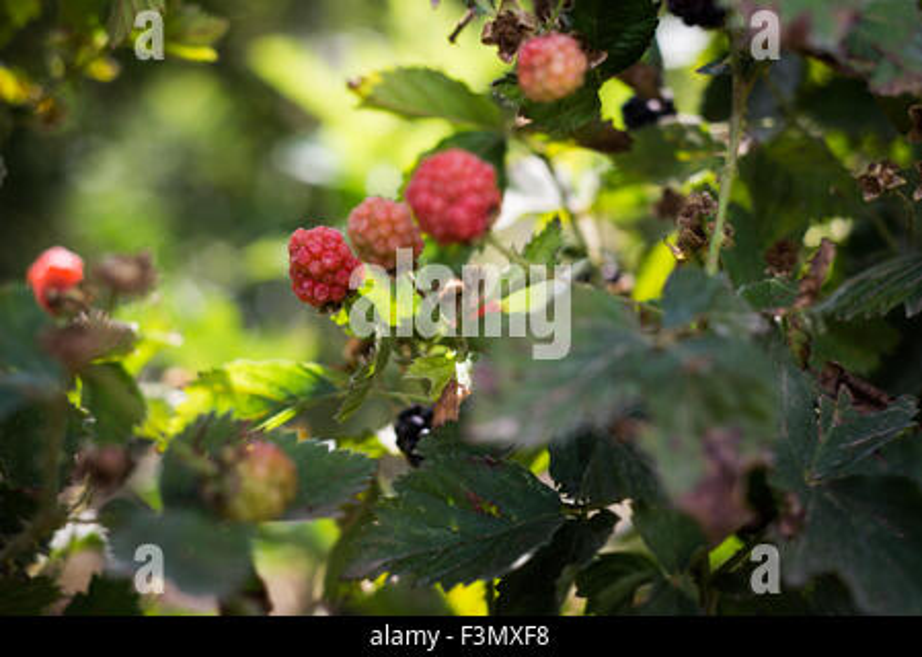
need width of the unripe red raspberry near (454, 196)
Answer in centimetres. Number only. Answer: 1.7
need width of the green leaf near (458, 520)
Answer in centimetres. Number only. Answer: 3.1
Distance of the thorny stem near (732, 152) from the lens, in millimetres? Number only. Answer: 271
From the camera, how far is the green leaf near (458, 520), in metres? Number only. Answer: 0.269
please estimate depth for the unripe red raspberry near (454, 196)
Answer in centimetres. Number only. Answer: 24.3
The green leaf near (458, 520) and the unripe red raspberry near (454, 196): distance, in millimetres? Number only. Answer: 71
